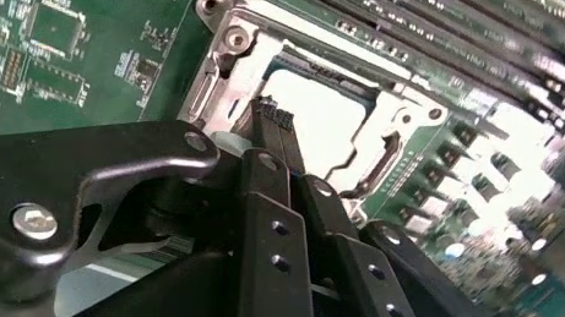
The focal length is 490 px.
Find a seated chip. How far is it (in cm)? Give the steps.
Position in the image: (55, 27)
Opposite edges: (29, 19), (78, 38)
Span in pixels = sqrt((78 - 29)**2 + (38 - 19)**2) = 53 px
True span ~ 1.7 cm
Distance from the camera = focal length * true span / span in pixels = 490 * 1.7 / 53 = 15.7 cm
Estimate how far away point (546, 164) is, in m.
0.199
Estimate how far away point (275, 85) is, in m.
0.169
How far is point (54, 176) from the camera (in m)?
0.083
